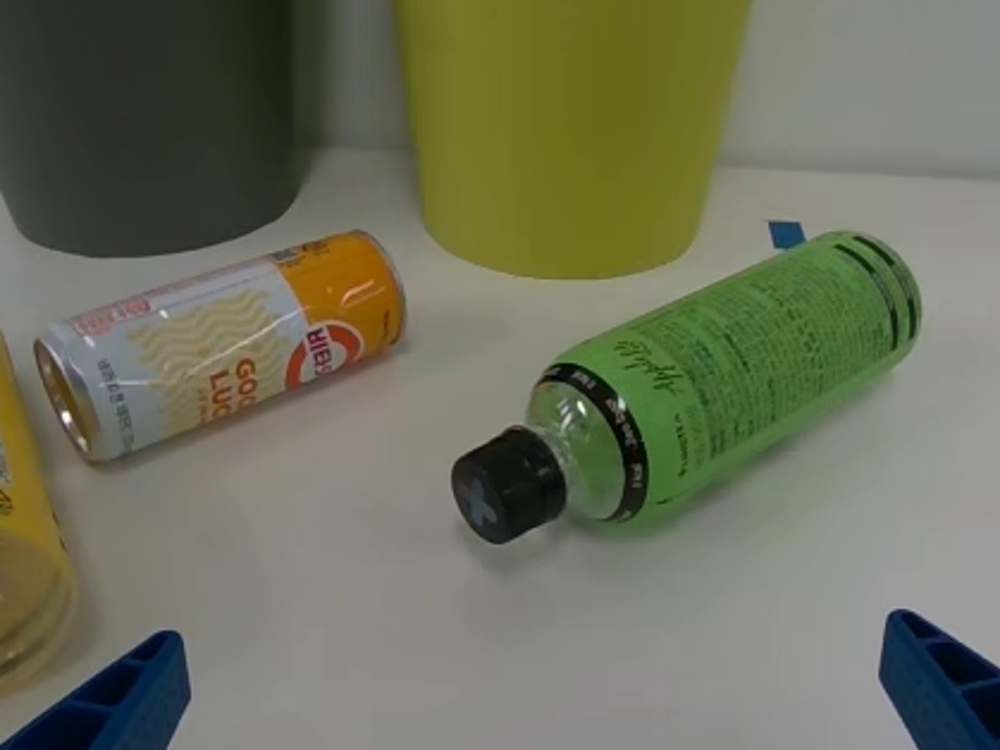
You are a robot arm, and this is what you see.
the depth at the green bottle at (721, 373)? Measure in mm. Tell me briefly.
The range from the camera to the green bottle at (721, 373) is 307 millimetres.
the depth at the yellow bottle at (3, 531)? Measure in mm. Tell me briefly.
The range from the camera to the yellow bottle at (3, 531) is 236 millimetres.
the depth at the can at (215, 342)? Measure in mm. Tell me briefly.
The range from the camera to the can at (215, 342) is 343 millimetres.
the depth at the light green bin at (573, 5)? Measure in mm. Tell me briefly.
The range from the camera to the light green bin at (573, 5) is 393 millimetres.
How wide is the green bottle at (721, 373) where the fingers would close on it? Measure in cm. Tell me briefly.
The real-world width of the green bottle at (721, 373) is close to 6.2 centimetres.
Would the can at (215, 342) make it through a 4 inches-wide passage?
Yes
